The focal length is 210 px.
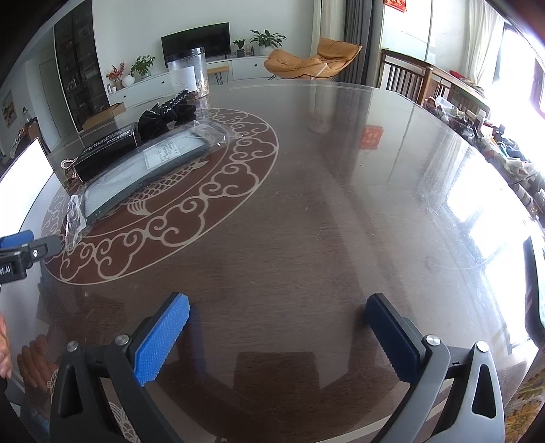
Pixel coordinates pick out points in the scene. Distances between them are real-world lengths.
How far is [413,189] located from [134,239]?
0.259 meters

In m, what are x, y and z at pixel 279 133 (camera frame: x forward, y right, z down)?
(0.234, 0.004, -0.121)

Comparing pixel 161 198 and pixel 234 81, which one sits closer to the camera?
pixel 161 198

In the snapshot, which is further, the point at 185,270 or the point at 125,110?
the point at 125,110

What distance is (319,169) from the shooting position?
0.188 m

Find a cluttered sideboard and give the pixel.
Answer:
[487, 136]

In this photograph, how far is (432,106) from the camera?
1.708 ft

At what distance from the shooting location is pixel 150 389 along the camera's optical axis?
7.6cm

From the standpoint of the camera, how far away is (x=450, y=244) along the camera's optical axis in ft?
0.442

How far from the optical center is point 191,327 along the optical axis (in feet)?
0.336

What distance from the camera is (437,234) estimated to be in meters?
0.142

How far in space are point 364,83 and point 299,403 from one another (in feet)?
9.157

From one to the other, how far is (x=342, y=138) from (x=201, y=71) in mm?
340

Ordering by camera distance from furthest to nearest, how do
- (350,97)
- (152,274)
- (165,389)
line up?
(350,97), (152,274), (165,389)

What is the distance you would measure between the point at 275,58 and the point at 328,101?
1.886m

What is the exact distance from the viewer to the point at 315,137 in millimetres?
228

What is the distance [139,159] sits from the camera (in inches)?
7.50

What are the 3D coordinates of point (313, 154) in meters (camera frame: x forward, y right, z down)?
(0.203, 0.039, -0.080)
